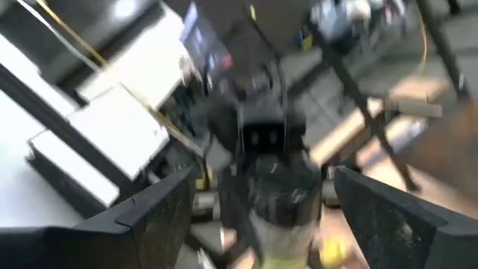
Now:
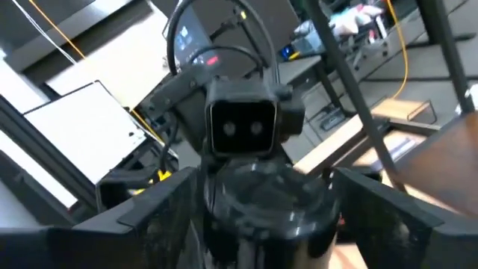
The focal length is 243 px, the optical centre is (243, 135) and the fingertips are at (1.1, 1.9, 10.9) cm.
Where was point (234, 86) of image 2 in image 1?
[255, 110]
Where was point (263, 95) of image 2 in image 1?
[276, 116]
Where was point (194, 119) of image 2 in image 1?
[226, 129]
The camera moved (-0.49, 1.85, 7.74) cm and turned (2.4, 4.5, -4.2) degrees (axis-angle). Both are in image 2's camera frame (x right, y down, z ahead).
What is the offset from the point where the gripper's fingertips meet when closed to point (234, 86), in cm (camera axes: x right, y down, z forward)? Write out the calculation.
In image 1: (255, 110)
Lens distortion: small
With the camera's turn undone = (255, 110) rotated by (-2.4, -4.5, 4.2) degrees = (237, 121)
Shift in y = 121 - 86 = 35 px
Pixels from centre = 121 - 135 = -14 px
Depth = (focal length * move down - pixels from centre * move ahead) / shift = (243 * 1.85 - (-14) * 7.74) / 35 = (449.55 - (-108.36)) / 35 = 557.91 / 35 = 15.9 cm
Right of the camera = (x - centre x) * depth / focal length = (234 - 243) * 15.9 / 243 = -0.6 cm
Down from the camera = (y - centre y) * depth / focal length = (86 - 135) * 15.9 / 243 = -3.2 cm
Offset = (right, down, depth) - fingertips = (-0.6, -3.2, 15.9) - (1.1, 1.9, 10.9) = (-1.7, -5.1, 5.0) cm
Between the fingers? no
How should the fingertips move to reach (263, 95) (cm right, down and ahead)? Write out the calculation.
In image 1: (276, 116)
Lens distortion: small
With the camera's turn undone = (276, 116) rotated by (-2.4, -4.5, 4.2) degrees = (258, 128)
Shift in y = 128 - 95 = 33 px
Pixels from centre = 128 - 135 = -7 px
Depth = (focal length * move down - pixels from centre * move ahead) / shift = (243 * 1.85 - (-7) * 7.74) / 33 = (449.55 - (-54.18)) / 33 = 503.73 / 33 = 15.3 cm
Right of the camera = (x - centre x) * depth / focal length = (263 - 243) * 15.3 / 243 = 1.3 cm
Down from the camera = (y - centre y) * depth / focal length = (95 - 135) * 15.3 / 243 = -2.5 cm
Offset = (right, down, depth) - fingertips = (1.3, -2.5, 15.3) - (1.1, 1.9, 10.9) = (0.2, -4.4, 4.4) cm
Between the fingers? no
